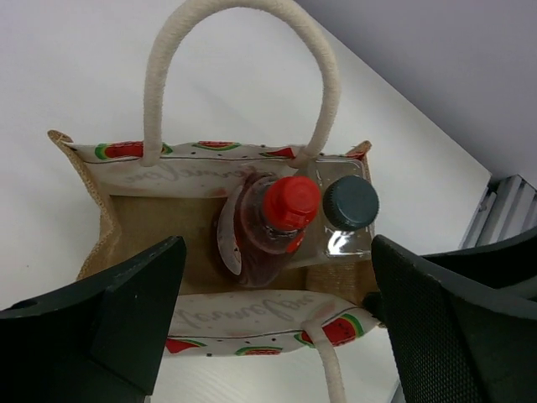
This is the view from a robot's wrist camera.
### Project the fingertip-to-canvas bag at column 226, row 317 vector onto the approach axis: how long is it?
Something like 0.017 m.

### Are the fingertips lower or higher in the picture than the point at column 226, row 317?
The fingertips are higher in the picture.

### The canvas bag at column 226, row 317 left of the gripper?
yes

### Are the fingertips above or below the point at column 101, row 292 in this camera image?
In the camera image, the fingertips are above the point at column 101, row 292.

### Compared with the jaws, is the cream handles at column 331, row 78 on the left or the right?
For the cream handles at column 331, row 78, it's right.

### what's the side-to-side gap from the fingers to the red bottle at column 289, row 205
Probably 0.008 m to the right.

